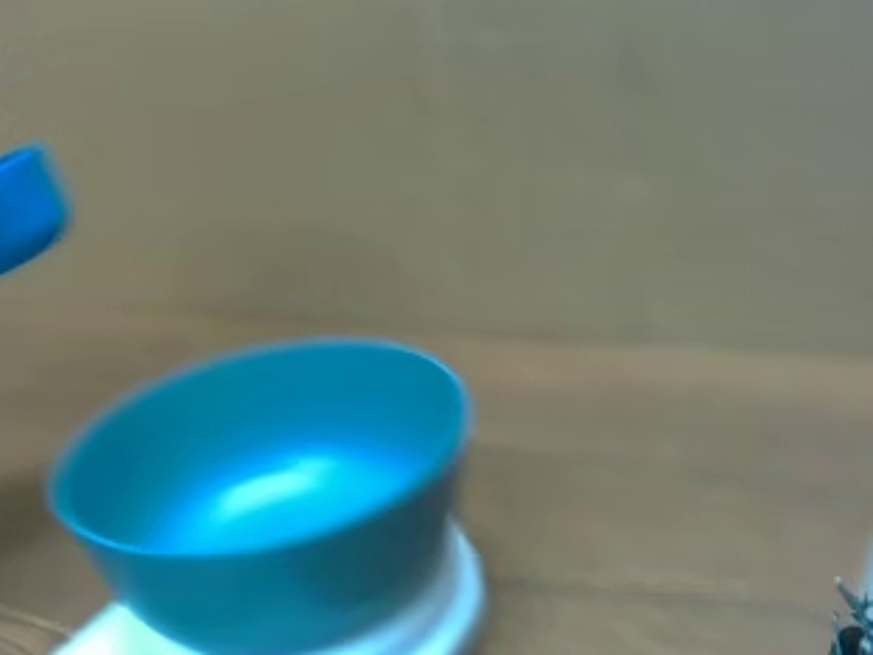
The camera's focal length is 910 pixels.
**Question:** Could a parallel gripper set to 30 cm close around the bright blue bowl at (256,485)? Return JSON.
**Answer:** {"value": true}

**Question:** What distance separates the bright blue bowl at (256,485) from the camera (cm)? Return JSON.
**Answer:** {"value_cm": 44}

